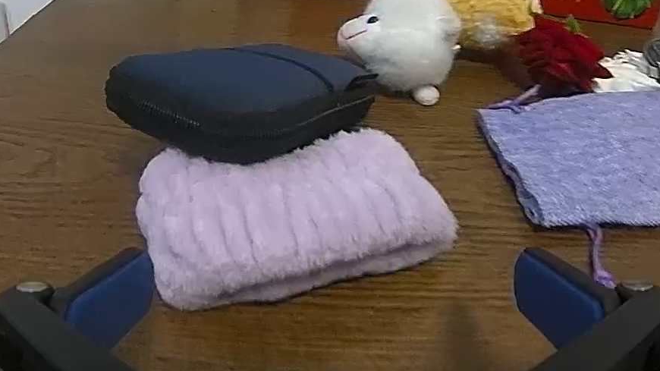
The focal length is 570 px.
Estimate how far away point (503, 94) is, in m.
0.320
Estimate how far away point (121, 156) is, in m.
0.250
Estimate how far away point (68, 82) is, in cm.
30.9
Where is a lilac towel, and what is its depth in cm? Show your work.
Pixel: (339, 208)
Edges: (142, 233), (442, 200)
Size in pixels = √((442 − 142)² + (233 − 200)²) = 302 px
Actual size ≈ 10.1 cm
Depth = focal length × actual size / size in pixels = 570 × 10.1 / 302 = 19.1 cm
